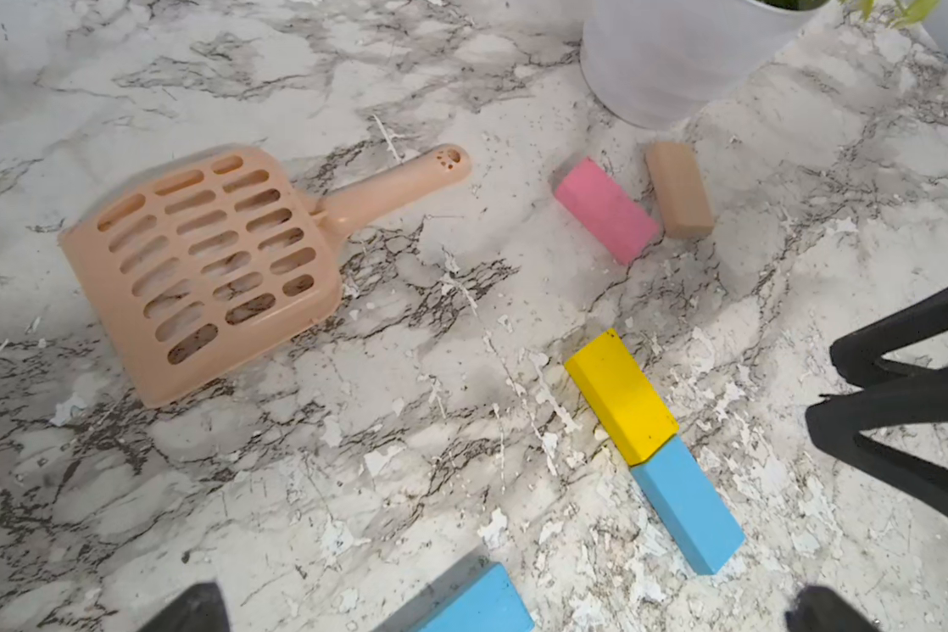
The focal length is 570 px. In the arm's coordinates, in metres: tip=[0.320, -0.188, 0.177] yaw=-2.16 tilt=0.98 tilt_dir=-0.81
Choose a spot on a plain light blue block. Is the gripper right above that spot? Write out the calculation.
Plain light blue block: at (474, 629)
Where the gripper would land: (375, 603)
Offset right in the image ≈ 0.039 m
Offset up in the image ≈ -0.009 m
Image right, in the arm's axes = (cos(yaw), sin(yaw)) = (cos(-2.16), sin(-2.16)) = (-0.556, -0.831)
Image up, in the arm's axes = (-sin(yaw), cos(yaw)) = (0.831, -0.556)
Move = offset right · image right + offset up · image up = 0.039 · (-0.556, -0.831) + (-0.009) · (0.831, -0.556) = (-0.029, -0.027) m
New position = tip + move = (0.320, -0.188) + (-0.029, -0.027) = (0.291, -0.215) m
Distance to move = √((-0.029)² + (-0.027)²) = 0.040 m
Lined up (within 0.02 m)? 0.040 ≥ 0.02, so no
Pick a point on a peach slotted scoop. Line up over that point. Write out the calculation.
Peach slotted scoop: at (203, 261)
Where the gripper would land: (375, 603)
Offset right in the image ≈ -0.089 m
Offset up in the image ≈ 0.121 m
Image right, in the arm's axes = (cos(yaw), sin(yaw)) = (cos(-2.16), sin(-2.16)) = (-0.556, -0.831)
Image up, in the arm's axes = (-sin(yaw), cos(yaw)) = (0.831, -0.556)
Move = offset right · image right + offset up · image up = -0.089 · (-0.556, -0.831) + 0.121 · (0.831, -0.556) = (0.150, 0.007) m
New position = tip + move = (0.320, -0.188) + (0.150, 0.007) = (0.470, -0.181) m
Distance to move = √(0.150² + 0.007²) = 0.150 m
Lined up before moving (within 0.02 m)? 0.150 ≥ 0.02, so no
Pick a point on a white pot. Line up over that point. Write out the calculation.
White pot: at (677, 38)
Where the gripper would land: (375, 603)
Offset right in the image ≈ 0.129 m
Offset up in the image ≈ 0.261 m
Image right, in the arm's axes = (cos(yaw), sin(yaw)) = (cos(-2.16), sin(-2.16)) = (-0.556, -0.831)
Image up, in the arm's axes = (-sin(yaw), cos(yaw)) = (0.831, -0.556)
Move = offset right · image right + offset up · image up = 0.129 · (-0.556, -0.831) + 0.261 · (0.831, -0.556) = (0.145, -0.252) m
New position = tip + move = (0.320, -0.188) + (0.145, -0.252) = (0.465, -0.440) m
Distance to move = √(0.145² + (-0.252)²) = 0.291 m
Lined up before moving (within 0.02 m)? 0.291 ≥ 0.02, so no
